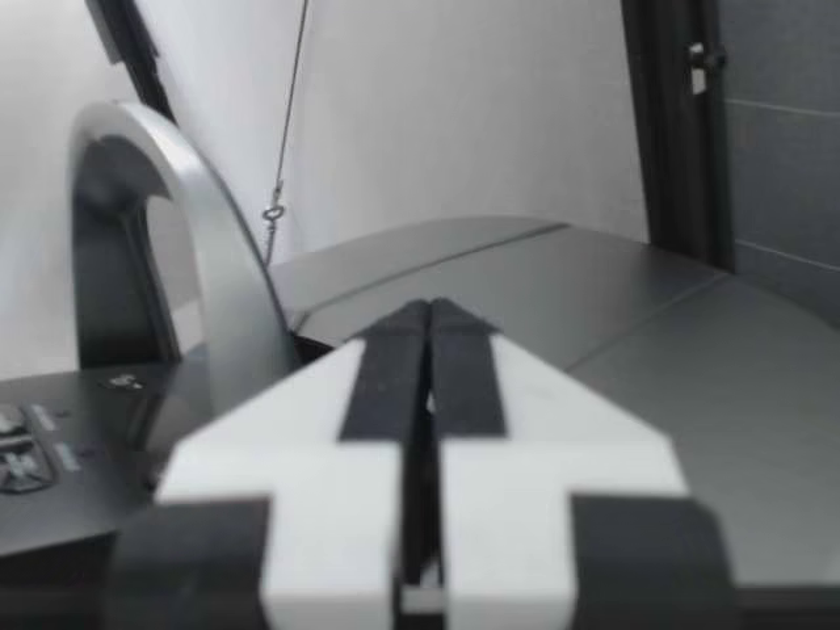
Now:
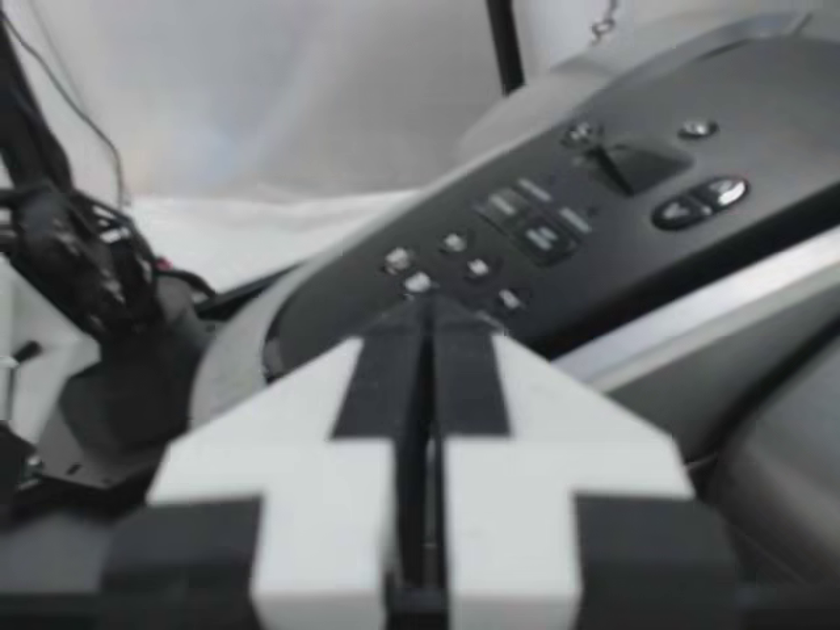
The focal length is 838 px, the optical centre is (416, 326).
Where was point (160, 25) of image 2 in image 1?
out of view
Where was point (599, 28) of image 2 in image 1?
[270, 214]
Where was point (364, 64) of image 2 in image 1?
[61, 248]
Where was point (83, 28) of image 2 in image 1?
out of view
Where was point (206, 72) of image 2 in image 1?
out of view
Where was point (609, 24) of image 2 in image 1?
[279, 210]
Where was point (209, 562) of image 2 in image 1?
on the gripper
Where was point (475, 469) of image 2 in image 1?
moved
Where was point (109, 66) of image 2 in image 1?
out of view
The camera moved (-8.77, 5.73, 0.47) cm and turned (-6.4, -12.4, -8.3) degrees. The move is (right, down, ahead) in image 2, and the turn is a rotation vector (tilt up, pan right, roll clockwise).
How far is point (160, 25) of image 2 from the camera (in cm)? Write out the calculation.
Match in image 1: out of view, so can't triangulate
Depth by eye ≈ 84.9 cm
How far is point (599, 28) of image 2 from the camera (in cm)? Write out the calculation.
Match in image 1: (270, 214)
Lens distortion: small
Without the rotation = (270, 214) rotated by (6.4, 12.4, 8.3) degrees = (476, 112)
Shift in x = 476 − 599 = -123 px
Pixels from centre = 476 − 416 = 60 px
Depth = (focal length × move right − pixels from centre × move ahead) / shift = (838 × (-8.77) − 60 × 0.47) / (-123) = (-7349.26 − 28.2) / (-123) = -7377.46 / (-123) = 60.0 cm
